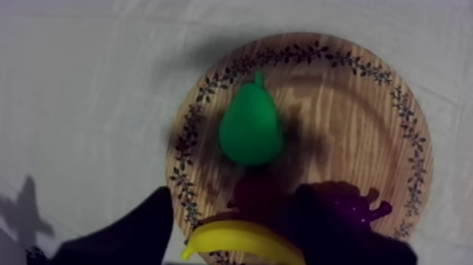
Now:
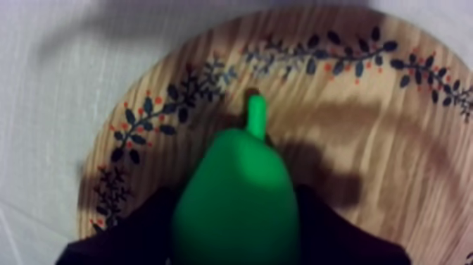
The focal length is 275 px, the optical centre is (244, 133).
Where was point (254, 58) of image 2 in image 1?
[262, 57]
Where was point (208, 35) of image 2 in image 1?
[243, 48]
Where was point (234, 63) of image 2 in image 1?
[253, 59]
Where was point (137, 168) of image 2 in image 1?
[208, 105]
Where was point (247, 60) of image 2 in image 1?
[258, 58]
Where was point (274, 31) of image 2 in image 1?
[269, 45]
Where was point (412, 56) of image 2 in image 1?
[338, 52]
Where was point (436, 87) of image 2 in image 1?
[354, 67]
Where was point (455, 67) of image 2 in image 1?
[366, 55]
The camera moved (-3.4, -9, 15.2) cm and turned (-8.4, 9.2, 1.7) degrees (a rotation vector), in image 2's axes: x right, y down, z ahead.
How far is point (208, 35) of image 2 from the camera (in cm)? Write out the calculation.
In image 1: (243, 48)
Lens distortion: too large to triangulate
Depth by eye ≈ 12.0 cm
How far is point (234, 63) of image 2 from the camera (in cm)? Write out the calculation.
In image 1: (253, 59)
Lens distortion: small
Without the rotation = (253, 59) rotated by (8.4, -9.2, -1.7) degrees = (205, 13)
Shift in y = 13 - 63 = -50 px
Pixels from centre = 13 - 133 = -120 px
Depth = (focal length * move down - pixels from centre * move ahead) / shift = (275 * (-9) - (-120) * 15.2) / (-50) = (-2475 - (-1824)) / (-50) = -651 / (-50) = 13.0 cm
